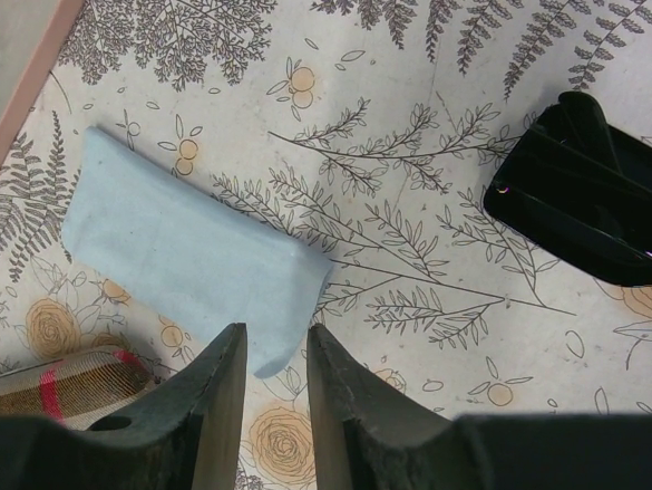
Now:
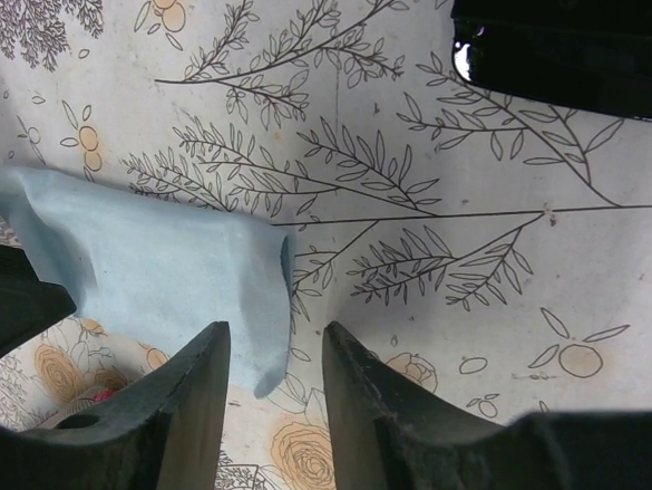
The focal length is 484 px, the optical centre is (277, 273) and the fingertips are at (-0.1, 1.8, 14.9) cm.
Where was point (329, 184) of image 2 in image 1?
[375, 243]
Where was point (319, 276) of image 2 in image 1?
[344, 302]
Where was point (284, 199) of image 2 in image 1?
[339, 243]
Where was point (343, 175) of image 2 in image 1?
[387, 240]
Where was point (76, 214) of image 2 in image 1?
[155, 198]
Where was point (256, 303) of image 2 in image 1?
[285, 307]
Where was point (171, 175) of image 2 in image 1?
[252, 199]
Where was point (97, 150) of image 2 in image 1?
[192, 160]
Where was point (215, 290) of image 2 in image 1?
[253, 289]
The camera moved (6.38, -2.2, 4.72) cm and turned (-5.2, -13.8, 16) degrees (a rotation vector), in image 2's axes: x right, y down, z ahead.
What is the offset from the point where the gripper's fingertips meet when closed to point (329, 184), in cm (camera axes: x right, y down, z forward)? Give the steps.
Same point in image 1: (375, 243)
Lens distortion: small
Without the rotation = (375, 243) rotated by (5.2, 13.8, -16) degrees = (486, 149)
Parallax in x = 486 - 329 = 157 px
Pixels from centre = 486 - 277 = 209 px
Depth = (focal length * move right - pixels from centre * move ahead) / parallax = (484 * 6.38 - 209 * 4.72) / 157 = (3087.92 - 986.48) / 157 = 2101.44 / 157 = 13.4 cm
Right of the camera = (x - centre x) * depth / focal length = (329 - 277) * 13.4 / 484 = 1.4 cm
Down from the camera = (y - centre y) * depth / focal length = (184 - 273) * 13.4 / 484 = -2.5 cm
Offset = (right, down, depth) - fingertips = (1.4, -2.5, 13.4) - (-0.1, 1.8, 14.9) = (1.5, -4.3, -1.5) cm
Would closing now pinch that exact spot? no
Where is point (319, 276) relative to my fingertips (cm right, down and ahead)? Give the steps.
Same point in image 1: (344, 302)
Lens distortion: small
Without the rotation = (344, 302) rotated by (5.2, 13.8, -16) degrees = (468, 221)
Parallax in x = 468 - 319 = 149 px
Pixels from centre = 468 - 277 = 191 px
Depth = (focal length * move right - pixels from centre * move ahead) / parallax = (484 * 6.38 - 191 * 4.72) / 149 = (3087.92 - 901.52) / 149 = 2186.4 / 149 = 14.7 cm
Right of the camera = (x - centre x) * depth / focal length = (319 - 277) * 14.7 / 484 = 1.3 cm
Down from the camera = (y - centre y) * depth / focal length = (276 - 273) * 14.7 / 484 = 0.1 cm
Offset = (right, down, depth) - fingertips = (1.3, 0.1, 14.7) - (-0.1, 1.8, 14.9) = (1.4, -1.7, -0.2) cm
Would closing now pinch that exact spot? maybe
